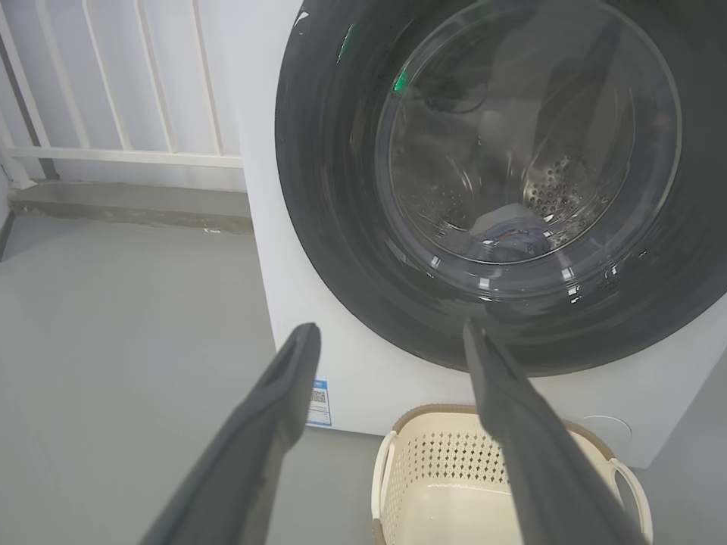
Q: in the picture how much farther away the clothes located at (511, 232) is than the point at (289, 58)
Use inches. A rough figure will do.
A: 3
